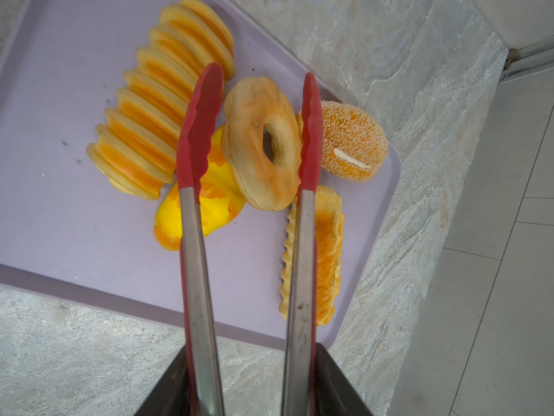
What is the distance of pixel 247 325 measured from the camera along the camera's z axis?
0.828 ft

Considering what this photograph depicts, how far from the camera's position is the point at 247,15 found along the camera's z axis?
0.751 feet

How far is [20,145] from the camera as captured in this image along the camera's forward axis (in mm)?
155

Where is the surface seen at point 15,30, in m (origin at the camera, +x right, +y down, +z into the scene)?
(-0.179, -0.115, 0.149)

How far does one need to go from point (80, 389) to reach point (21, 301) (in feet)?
0.298

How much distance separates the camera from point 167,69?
16.8cm

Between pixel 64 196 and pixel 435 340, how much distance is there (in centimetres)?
57.0

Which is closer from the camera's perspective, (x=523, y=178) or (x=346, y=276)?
(x=346, y=276)

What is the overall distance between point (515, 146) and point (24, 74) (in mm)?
647

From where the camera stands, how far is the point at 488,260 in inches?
16.53

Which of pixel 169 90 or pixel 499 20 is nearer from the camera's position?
pixel 169 90

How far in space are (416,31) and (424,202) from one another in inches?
8.32

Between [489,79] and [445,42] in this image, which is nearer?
[445,42]

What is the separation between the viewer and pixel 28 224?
159 mm

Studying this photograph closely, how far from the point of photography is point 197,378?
0.225 ft

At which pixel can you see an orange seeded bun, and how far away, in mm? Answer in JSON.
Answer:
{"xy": [345, 144], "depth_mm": 235}

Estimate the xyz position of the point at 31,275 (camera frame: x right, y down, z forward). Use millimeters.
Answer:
(-194, 49, 160)

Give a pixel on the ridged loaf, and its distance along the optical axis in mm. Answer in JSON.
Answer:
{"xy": [153, 119], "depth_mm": 163}

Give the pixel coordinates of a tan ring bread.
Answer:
(262,144)

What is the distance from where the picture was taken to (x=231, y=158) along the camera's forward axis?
17.3 cm

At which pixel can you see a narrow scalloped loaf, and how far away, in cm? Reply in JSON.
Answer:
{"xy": [323, 252], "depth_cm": 23.8}
